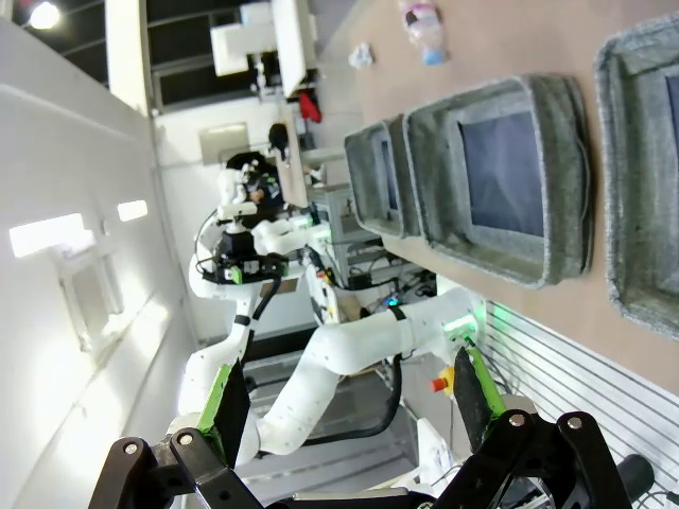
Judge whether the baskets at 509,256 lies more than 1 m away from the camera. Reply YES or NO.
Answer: NO
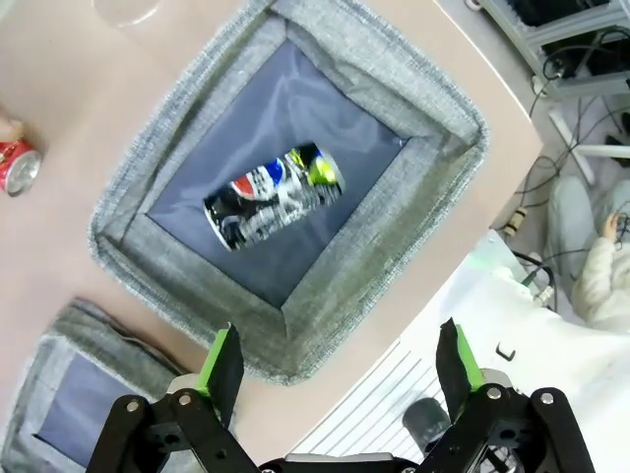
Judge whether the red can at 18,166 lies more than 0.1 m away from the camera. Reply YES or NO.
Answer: YES
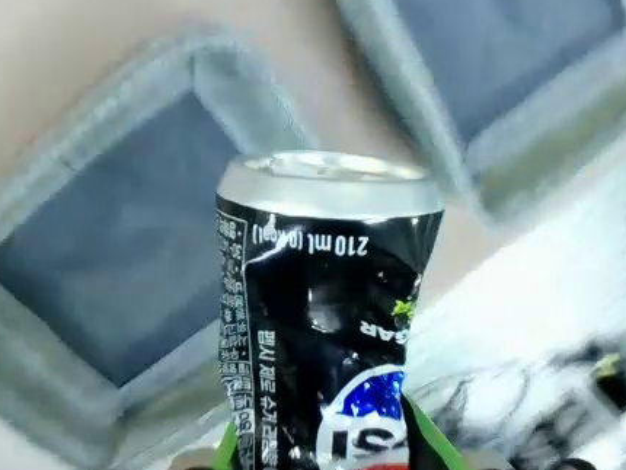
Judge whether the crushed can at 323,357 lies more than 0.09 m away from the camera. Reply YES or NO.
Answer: YES
